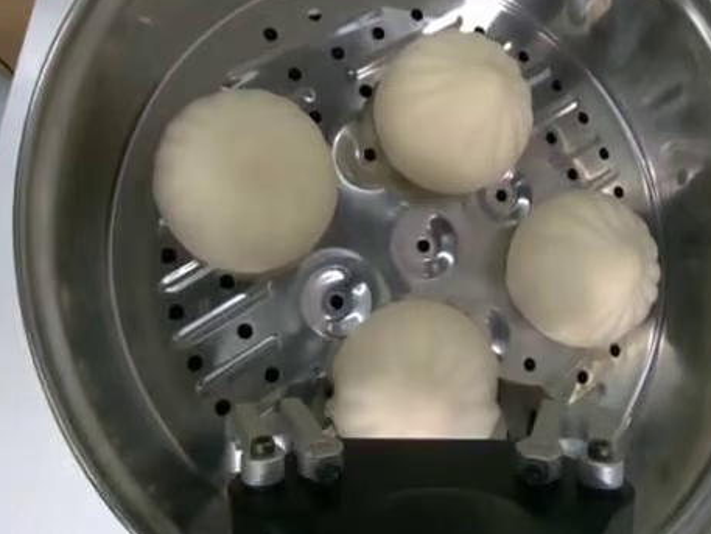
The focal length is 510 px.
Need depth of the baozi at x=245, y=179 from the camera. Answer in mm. roughly 190 mm
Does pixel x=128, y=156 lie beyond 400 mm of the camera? no
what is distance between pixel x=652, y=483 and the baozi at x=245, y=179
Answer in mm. roughly 202 mm
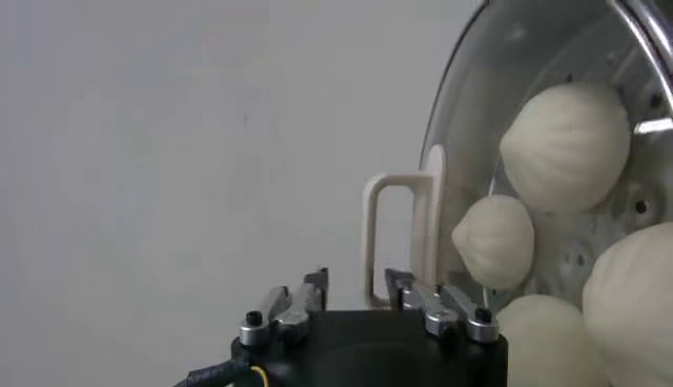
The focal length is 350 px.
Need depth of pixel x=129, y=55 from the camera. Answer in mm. roughly 541 mm
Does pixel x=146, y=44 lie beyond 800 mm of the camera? no
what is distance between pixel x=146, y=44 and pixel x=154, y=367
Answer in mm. roughly 522 mm
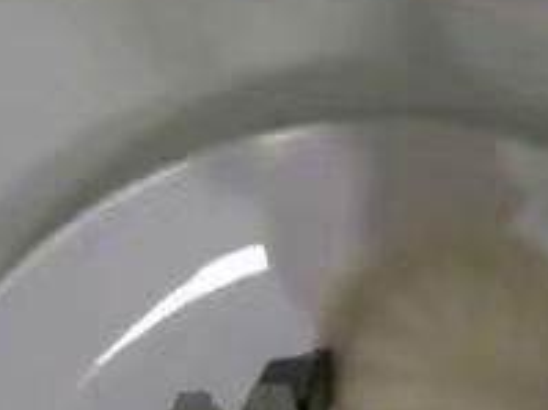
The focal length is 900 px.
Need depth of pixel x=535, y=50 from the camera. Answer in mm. roughly 341 mm
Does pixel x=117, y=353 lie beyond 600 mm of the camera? no
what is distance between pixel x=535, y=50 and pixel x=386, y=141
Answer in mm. roughly 71 mm
